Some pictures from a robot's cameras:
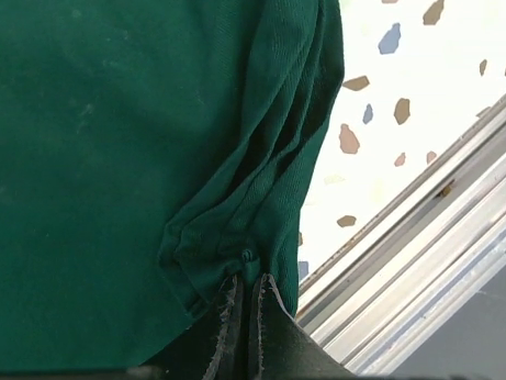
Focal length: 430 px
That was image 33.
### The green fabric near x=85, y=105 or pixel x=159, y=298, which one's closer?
green fabric near x=85, y=105

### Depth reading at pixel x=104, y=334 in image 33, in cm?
22.1

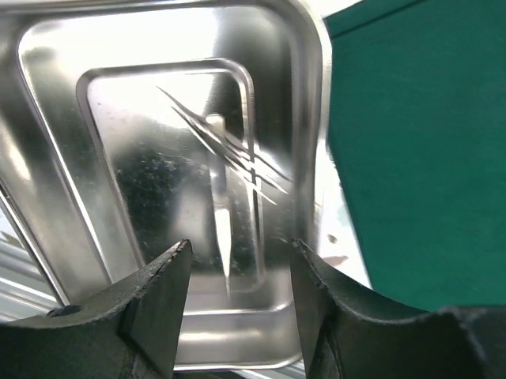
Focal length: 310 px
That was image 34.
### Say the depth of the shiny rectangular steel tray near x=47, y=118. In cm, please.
17.1

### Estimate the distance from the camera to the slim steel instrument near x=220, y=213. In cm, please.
20.6

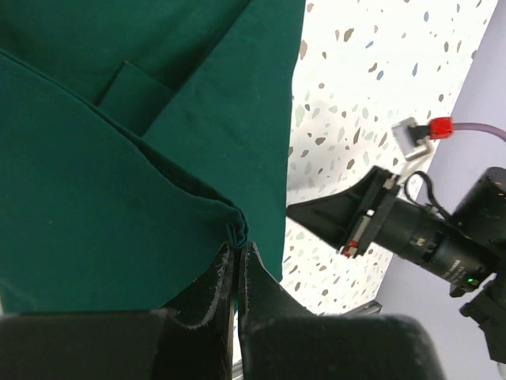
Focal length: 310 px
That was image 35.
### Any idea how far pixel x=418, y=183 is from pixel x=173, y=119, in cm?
57.9

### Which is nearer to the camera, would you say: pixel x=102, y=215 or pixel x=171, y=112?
pixel x=102, y=215

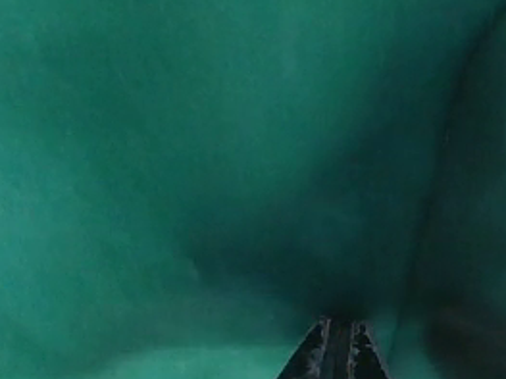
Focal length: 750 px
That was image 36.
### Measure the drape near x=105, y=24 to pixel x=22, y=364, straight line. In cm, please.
7.2

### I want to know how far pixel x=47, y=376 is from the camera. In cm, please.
14.1

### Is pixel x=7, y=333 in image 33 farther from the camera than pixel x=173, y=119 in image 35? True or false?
False.

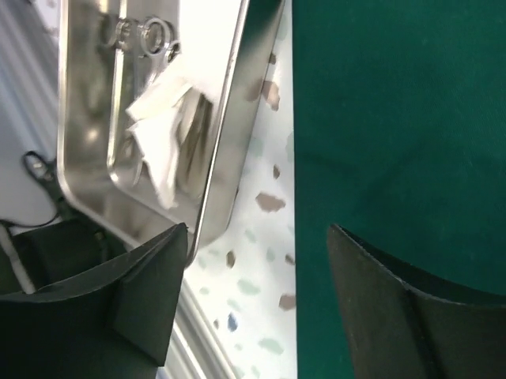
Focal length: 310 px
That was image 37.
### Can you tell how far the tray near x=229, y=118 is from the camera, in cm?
17.5

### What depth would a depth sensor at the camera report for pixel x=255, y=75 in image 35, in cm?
29.5

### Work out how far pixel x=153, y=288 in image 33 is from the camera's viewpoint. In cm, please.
22.1

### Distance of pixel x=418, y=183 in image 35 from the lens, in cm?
66.0

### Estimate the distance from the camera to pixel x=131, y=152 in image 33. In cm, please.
20.3

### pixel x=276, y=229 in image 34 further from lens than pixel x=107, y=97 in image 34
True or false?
True.

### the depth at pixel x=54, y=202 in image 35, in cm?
20.4

